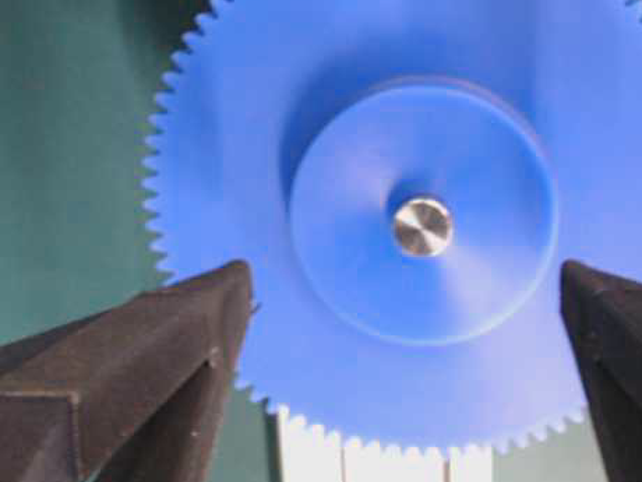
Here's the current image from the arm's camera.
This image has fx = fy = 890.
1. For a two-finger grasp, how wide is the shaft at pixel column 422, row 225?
~1.2 cm
